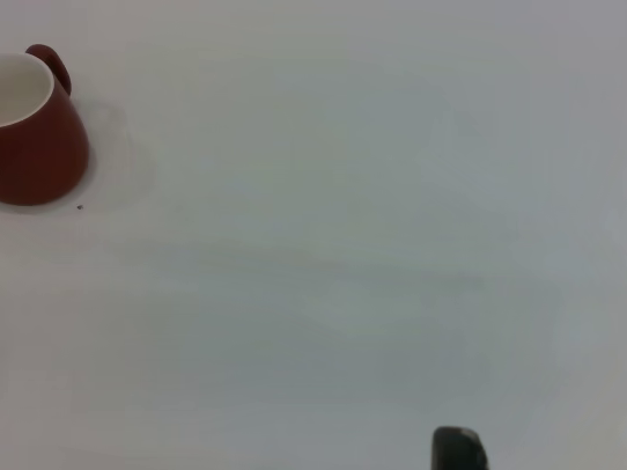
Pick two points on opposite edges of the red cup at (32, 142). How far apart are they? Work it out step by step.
Physical span ≈ 12.3 cm
Opposite edges: (32, 45), (32, 204)
Span in the image = 204 - 45 = 159 px
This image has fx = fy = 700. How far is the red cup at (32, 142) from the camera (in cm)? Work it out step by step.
Distance = focal length × physical span / span in the image = 700 × 12.3 / 159 = 54.2 cm
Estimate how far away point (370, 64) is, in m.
0.654
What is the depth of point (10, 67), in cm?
52.9
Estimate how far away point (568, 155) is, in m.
0.606
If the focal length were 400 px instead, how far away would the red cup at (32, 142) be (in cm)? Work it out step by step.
Distance = focal length × physical span / span in the image = 400 × 12.3 / 159 = 30.9 cm
